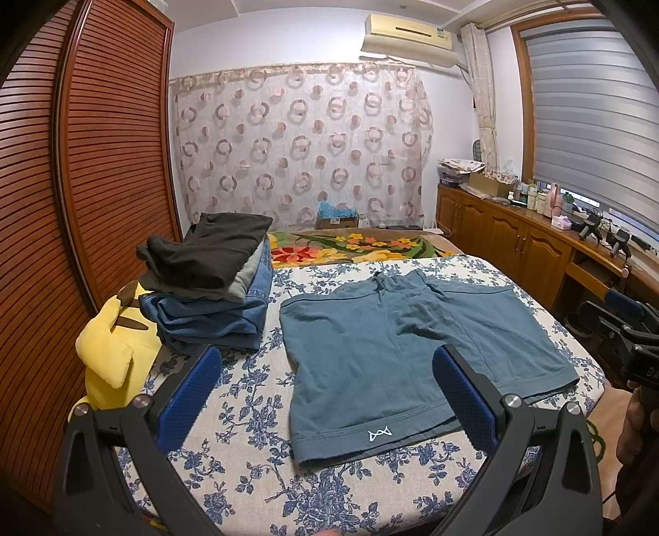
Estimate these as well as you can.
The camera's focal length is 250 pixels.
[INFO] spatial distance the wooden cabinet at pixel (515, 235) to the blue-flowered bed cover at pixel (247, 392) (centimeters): 170
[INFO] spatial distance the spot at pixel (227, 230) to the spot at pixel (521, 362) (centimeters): 49
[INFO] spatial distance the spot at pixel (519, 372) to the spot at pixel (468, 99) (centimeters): 267
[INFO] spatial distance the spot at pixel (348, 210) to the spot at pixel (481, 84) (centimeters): 175
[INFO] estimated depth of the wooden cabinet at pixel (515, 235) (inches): 51
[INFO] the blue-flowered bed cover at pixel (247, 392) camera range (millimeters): 259
